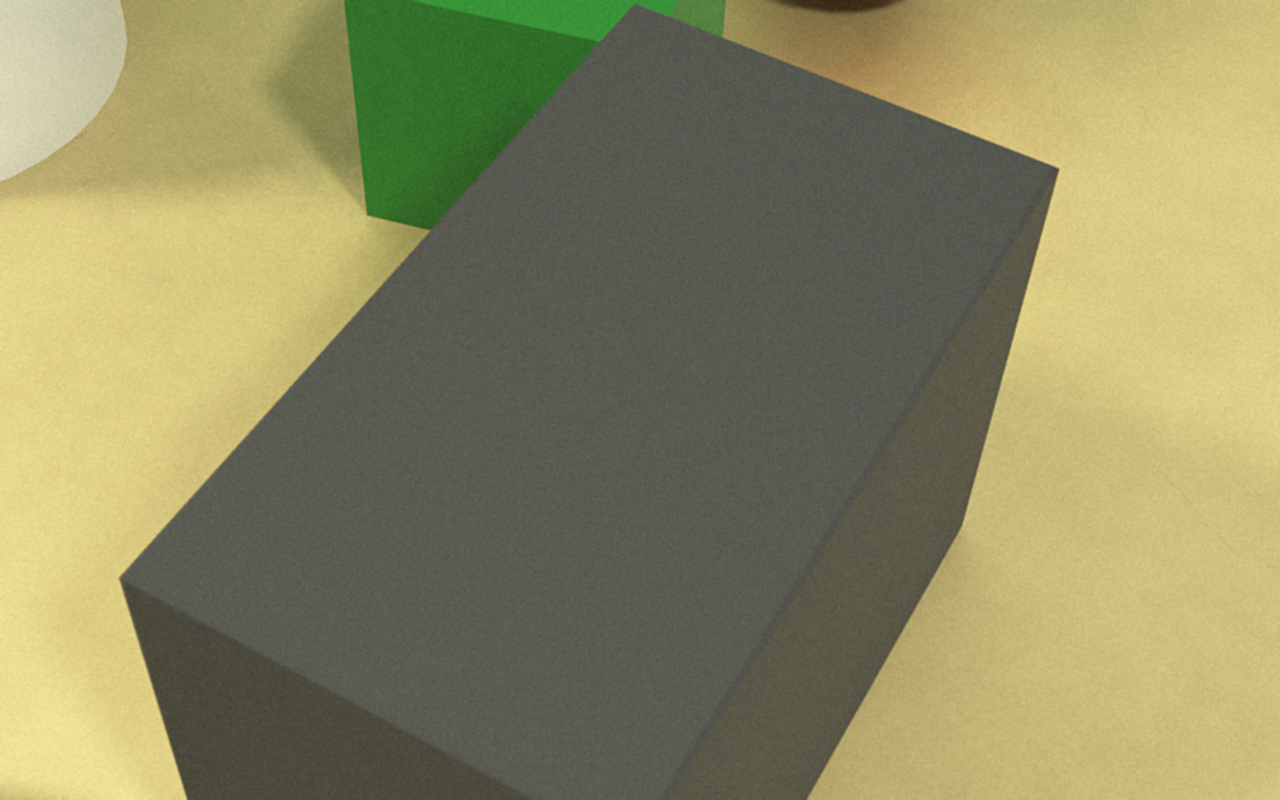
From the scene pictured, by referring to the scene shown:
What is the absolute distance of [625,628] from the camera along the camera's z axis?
8.63 inches

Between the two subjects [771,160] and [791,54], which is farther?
[791,54]

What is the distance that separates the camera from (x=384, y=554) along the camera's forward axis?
0.224m

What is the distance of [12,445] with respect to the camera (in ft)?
1.119

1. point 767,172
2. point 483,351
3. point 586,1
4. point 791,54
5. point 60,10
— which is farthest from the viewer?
point 791,54

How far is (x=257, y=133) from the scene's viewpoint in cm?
39.3

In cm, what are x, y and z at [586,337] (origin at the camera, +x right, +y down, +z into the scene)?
(-0.7, -0.8, 24.7)

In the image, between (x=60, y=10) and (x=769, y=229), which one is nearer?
(x=769, y=229)

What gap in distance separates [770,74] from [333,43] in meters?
0.158

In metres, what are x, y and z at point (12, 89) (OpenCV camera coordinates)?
(-0.119, -0.059, 0.370)

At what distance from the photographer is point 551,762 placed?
208 mm

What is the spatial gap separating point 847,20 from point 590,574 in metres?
0.228

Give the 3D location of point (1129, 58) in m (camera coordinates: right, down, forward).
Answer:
(0.105, -0.073, 0.417)

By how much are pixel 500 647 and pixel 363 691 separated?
16mm

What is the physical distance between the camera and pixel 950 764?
30.7 centimetres

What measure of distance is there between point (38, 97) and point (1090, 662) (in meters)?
0.223

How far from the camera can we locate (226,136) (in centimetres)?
39.2

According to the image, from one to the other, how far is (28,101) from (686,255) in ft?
0.575

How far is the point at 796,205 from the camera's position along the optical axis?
0.263 m

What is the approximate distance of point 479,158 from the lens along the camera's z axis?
14.11 inches

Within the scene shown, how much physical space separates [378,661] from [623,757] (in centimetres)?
2.9

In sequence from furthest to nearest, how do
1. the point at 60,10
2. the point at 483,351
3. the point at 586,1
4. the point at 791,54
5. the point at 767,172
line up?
the point at 791,54, the point at 60,10, the point at 586,1, the point at 767,172, the point at 483,351
